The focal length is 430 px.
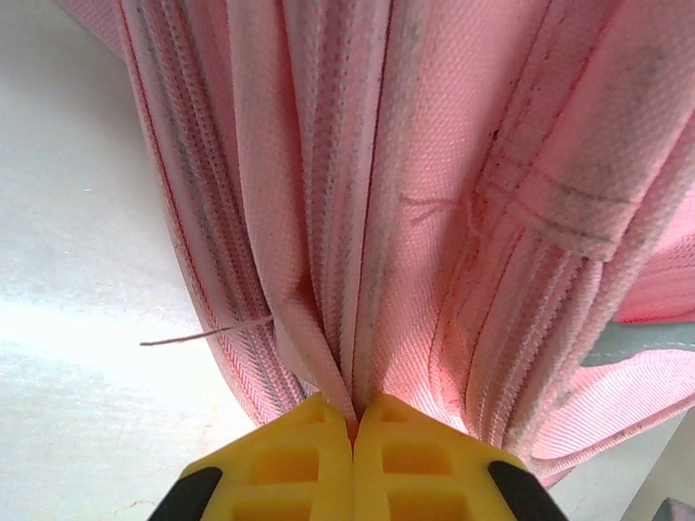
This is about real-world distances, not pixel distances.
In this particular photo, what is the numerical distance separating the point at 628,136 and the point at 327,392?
70 mm

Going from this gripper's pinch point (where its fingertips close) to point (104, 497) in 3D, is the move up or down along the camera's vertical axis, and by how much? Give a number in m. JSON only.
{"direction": "down", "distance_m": 0.063}

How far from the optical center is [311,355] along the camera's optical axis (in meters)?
0.087

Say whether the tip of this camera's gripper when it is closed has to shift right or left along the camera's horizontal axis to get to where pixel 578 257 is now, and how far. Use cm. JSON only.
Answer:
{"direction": "right", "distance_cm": 4.0}

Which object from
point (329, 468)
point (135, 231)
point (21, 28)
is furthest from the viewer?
point (135, 231)

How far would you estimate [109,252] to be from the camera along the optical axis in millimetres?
137

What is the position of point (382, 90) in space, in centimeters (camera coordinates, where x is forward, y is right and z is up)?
(6.8, 0.6, 2.7)

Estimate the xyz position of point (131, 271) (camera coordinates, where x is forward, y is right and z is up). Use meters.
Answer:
(0.143, -0.073, -0.004)

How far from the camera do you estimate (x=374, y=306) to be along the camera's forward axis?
8.6cm

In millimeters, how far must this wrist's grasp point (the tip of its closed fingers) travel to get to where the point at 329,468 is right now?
31

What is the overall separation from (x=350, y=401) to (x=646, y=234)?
62 millimetres

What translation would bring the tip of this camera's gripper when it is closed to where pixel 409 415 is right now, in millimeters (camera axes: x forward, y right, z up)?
(-13, 10, 6)

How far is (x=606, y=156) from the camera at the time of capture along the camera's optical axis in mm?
72

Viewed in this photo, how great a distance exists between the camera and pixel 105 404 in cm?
15.8

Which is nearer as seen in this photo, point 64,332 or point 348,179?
point 348,179

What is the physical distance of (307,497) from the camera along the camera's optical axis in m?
0.059

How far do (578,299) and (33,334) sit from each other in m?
0.157

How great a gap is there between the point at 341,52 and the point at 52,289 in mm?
123

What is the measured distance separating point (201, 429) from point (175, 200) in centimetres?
11.7

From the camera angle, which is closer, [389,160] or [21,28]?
[389,160]

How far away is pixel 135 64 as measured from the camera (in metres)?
0.097

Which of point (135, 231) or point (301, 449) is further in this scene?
point (135, 231)

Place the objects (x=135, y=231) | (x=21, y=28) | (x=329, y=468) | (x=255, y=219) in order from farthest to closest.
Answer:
(x=135, y=231), (x=21, y=28), (x=255, y=219), (x=329, y=468)

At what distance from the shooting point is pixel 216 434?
18.9cm

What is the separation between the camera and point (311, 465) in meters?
0.070

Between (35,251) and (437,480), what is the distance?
13.1cm

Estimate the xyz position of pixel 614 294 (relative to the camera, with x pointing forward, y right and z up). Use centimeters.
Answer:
(7.7, 4.8, -0.6)
